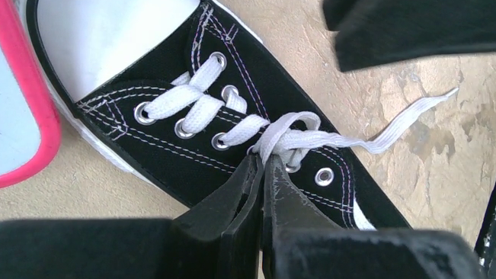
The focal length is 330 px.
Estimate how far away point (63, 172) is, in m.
0.149
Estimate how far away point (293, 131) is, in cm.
14.1
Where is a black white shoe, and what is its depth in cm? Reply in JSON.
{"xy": [176, 94], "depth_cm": 13.3}
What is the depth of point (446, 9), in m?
0.082
